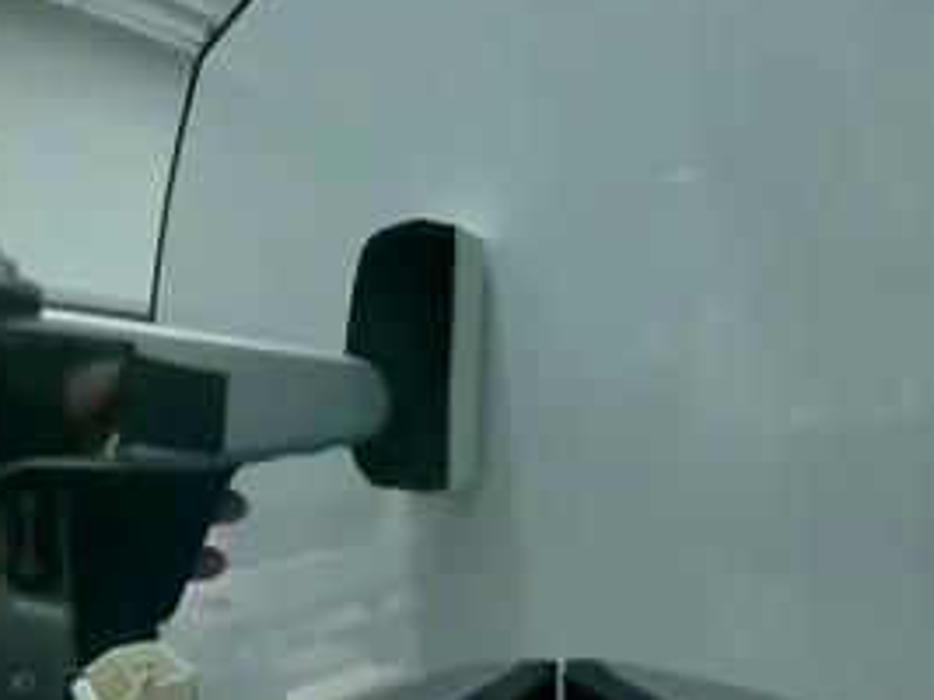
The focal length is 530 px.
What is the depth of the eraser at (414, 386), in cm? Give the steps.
Real size ≈ 10.7 cm
Endpoints: (410, 491), (421, 222)
Apparent size = √((421 - 410)² + (491 - 222)²) = 269 px
Distance from the camera = focal length · real size / apparent size = 530 · 10.7 / 269 = 21.1 cm
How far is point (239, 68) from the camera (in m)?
0.446
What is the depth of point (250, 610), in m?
0.329
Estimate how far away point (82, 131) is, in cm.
152.1
